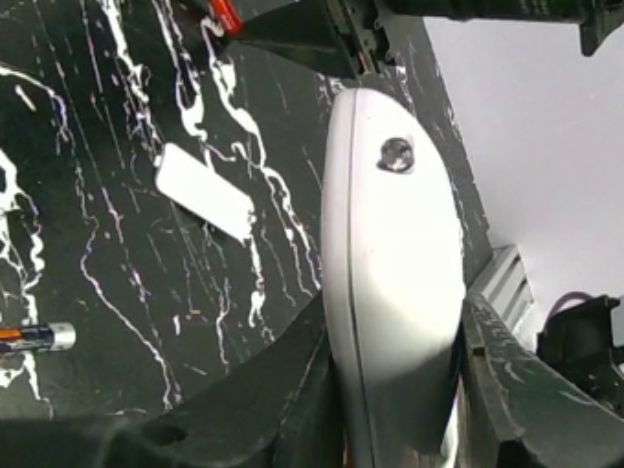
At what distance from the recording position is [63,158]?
30.2 centimetres

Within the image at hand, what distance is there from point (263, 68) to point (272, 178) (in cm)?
7.3

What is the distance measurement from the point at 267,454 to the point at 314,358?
0.123ft

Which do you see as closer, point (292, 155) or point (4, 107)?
point (4, 107)

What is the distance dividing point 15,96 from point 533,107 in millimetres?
617

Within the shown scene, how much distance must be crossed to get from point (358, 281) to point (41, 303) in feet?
0.684

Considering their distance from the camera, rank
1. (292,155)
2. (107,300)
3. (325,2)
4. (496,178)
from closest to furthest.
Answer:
(107,300) < (325,2) < (292,155) < (496,178)

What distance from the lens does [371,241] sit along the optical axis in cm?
9.8

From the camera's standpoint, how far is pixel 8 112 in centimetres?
28.4

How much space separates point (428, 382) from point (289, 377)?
0.024 metres

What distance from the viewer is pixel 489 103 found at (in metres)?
0.801

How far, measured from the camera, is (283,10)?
0.410m

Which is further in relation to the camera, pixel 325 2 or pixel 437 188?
pixel 325 2

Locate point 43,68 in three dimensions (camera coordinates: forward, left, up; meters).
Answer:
(0.303, 0.107, 0.067)

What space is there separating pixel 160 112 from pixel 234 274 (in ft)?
0.290

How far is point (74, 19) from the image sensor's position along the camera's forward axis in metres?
0.324

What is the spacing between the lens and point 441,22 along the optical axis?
2.581 feet

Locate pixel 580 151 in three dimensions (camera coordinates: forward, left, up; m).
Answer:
(0.772, -0.303, 0.093)

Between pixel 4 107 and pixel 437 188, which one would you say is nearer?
pixel 437 188

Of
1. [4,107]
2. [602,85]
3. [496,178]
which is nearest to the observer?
[4,107]

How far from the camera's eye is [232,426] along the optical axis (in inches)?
3.06

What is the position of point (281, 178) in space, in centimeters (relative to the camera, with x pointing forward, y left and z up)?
(43.6, 1.7, 3.3)

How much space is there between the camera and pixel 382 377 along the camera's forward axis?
0.103 m
